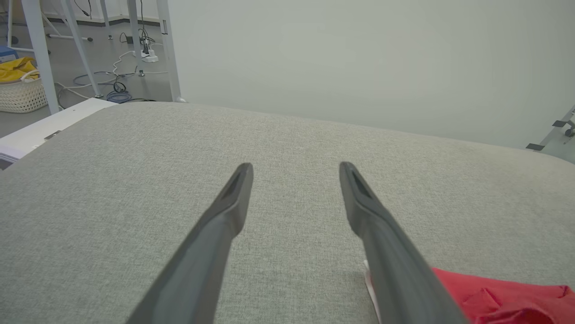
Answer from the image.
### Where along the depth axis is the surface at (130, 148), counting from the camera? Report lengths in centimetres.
29.2 cm

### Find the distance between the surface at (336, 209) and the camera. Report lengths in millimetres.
246 mm

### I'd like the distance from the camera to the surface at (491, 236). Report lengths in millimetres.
241 mm

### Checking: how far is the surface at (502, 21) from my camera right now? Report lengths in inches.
19.4 in

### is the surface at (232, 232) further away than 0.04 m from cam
yes

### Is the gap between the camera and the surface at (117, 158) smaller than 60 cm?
yes

